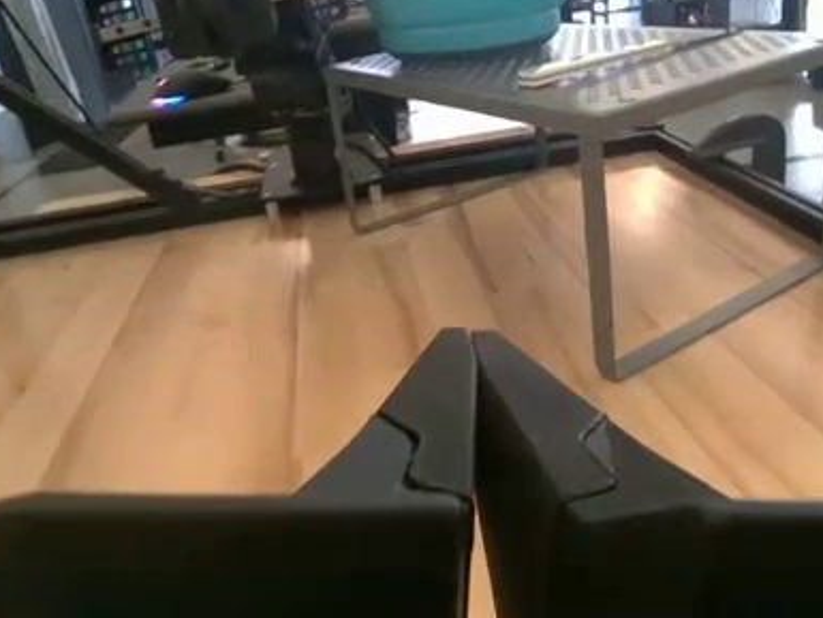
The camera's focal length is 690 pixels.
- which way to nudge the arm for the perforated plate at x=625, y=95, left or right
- Right.
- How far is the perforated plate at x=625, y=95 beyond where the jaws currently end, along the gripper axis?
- About 26.5 centimeters.
